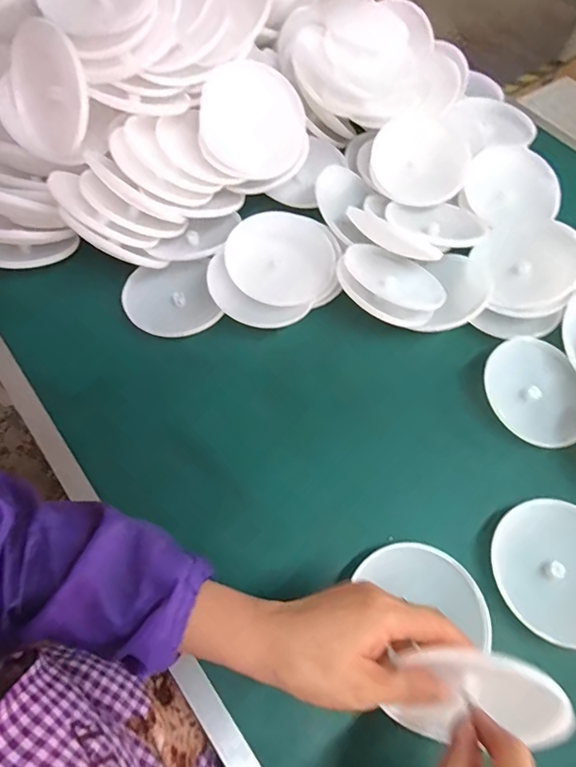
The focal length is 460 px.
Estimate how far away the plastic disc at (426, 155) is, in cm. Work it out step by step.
Opposite edges: (370, 160), (470, 160)
Real span ≈ 11.9 cm
Span in the image = 470 - 370 = 100 px
Depth = focal length * real span / span in the image = 460 * 11.9 / 100 = 54.7 cm
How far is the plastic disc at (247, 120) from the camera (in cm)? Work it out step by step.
Opposite edges: (252, 59), (252, 182)
Real span ≈ 13.4 cm
Span in the image = 182 - 59 = 123 px
Depth = focal length * real span / span in the image = 460 * 13.4 / 123 = 50.1 cm
